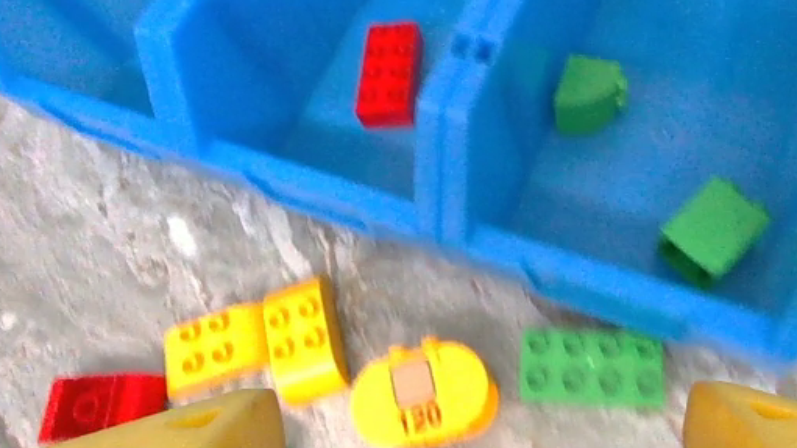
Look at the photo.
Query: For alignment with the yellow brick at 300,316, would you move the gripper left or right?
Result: Left
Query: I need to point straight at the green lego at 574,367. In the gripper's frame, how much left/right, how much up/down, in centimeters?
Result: 4 cm right and 12 cm down
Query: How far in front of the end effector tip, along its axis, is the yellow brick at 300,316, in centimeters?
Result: Approximately 18 cm
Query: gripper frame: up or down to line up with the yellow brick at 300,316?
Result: Down
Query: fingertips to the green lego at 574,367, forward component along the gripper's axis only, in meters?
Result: Approximately 0.14 m
